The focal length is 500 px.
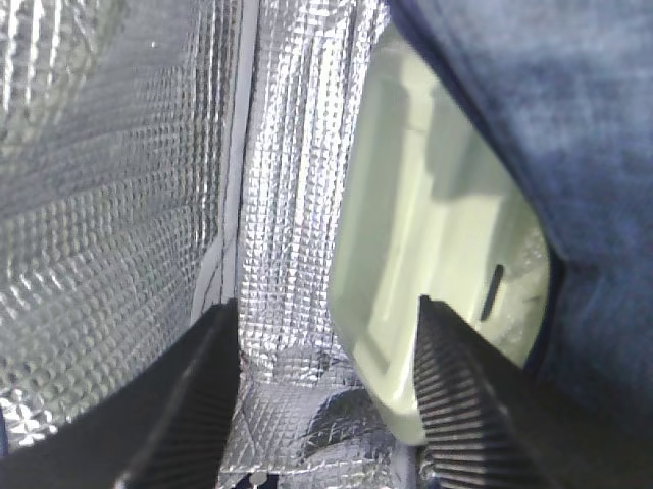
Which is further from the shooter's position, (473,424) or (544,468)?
(473,424)

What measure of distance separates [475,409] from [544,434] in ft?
0.045

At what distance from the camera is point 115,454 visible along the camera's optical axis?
0.063m

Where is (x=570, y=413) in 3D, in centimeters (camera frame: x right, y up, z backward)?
(3.5, -2.7, -7.2)

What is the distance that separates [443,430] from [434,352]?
1.5 cm

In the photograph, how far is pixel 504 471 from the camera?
0.218ft

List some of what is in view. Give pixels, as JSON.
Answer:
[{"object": "lunch box", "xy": [429, 275]}]

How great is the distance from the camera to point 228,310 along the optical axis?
0.109 meters

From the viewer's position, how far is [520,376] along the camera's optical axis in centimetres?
8.3

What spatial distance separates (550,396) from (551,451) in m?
0.016

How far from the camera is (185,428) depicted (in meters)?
0.080

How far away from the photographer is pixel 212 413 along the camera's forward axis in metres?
0.097

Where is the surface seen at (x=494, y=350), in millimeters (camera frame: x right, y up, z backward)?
(30, -23, -91)

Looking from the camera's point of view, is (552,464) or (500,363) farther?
(500,363)

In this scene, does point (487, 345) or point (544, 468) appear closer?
point (544, 468)

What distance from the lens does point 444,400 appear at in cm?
9.7

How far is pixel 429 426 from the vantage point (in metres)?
0.109
